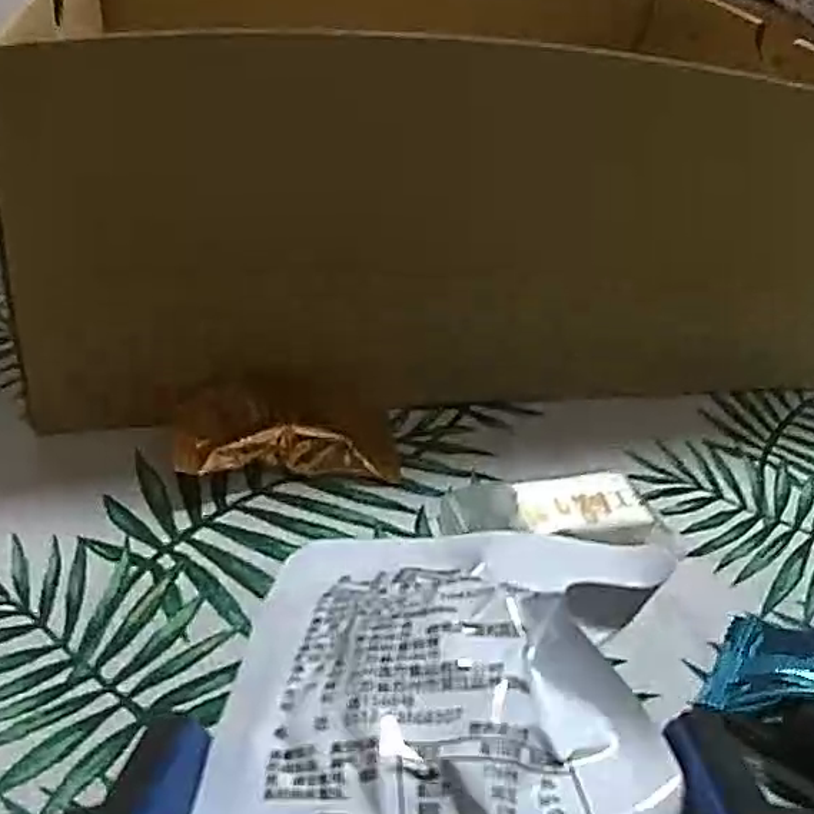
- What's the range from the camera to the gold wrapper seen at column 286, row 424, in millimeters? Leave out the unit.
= 252
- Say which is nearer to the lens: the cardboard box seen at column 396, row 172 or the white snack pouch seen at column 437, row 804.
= white snack pouch
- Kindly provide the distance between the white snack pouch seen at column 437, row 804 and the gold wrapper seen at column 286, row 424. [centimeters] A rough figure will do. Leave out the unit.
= 16
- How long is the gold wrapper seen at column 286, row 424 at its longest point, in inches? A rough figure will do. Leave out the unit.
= 3
